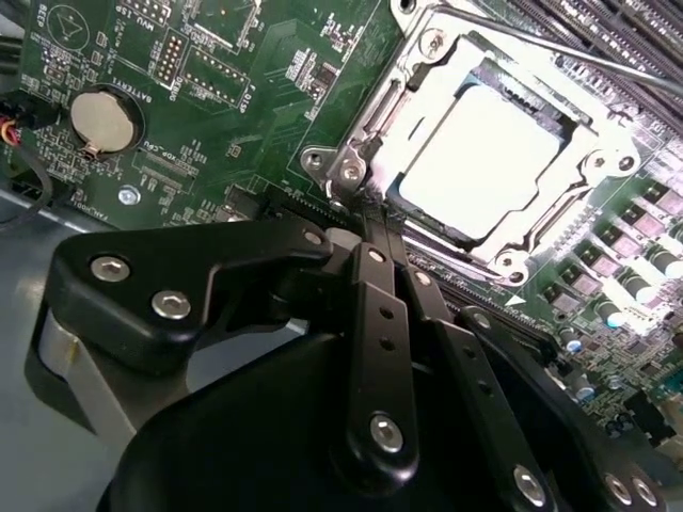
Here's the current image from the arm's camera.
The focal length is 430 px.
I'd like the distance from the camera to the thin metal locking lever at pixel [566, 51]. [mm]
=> 128 millimeters
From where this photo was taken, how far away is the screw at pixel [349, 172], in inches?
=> 5.7 inches
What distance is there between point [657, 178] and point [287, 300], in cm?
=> 14.0 centimeters
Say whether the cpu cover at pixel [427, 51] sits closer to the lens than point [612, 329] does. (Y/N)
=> Y
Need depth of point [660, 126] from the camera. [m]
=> 0.141 meters
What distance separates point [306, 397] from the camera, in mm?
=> 72 millimeters
